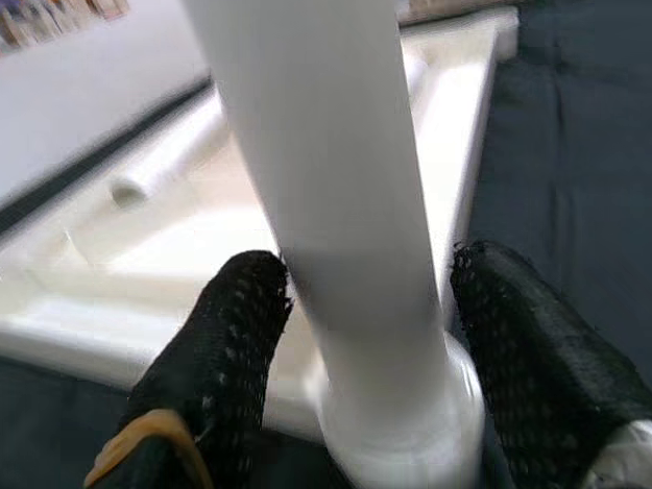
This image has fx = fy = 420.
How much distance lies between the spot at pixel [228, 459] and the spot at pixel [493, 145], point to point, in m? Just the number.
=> 0.313
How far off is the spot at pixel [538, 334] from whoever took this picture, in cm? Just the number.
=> 6.3
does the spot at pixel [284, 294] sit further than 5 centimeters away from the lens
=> Yes.
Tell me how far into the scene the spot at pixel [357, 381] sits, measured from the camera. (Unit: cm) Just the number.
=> 10.5
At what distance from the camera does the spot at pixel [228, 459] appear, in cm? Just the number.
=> 6.1
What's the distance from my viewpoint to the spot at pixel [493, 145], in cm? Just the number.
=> 31.8
